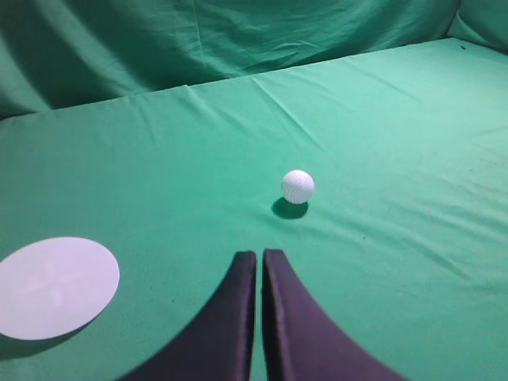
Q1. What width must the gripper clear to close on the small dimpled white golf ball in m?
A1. Just about 0.036 metres.

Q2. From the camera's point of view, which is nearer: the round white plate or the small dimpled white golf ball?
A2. That's the round white plate.

